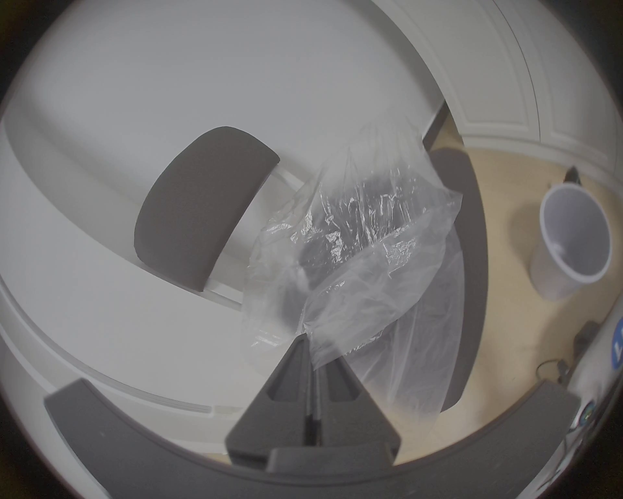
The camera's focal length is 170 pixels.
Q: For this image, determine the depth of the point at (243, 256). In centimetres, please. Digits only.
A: 59.3
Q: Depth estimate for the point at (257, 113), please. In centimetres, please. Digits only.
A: 43.3
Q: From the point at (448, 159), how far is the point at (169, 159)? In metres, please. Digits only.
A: 0.697
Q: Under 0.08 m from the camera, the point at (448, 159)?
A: no
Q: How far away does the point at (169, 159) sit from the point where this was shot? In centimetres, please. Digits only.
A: 38.1
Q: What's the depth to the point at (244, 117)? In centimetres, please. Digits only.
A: 42.4
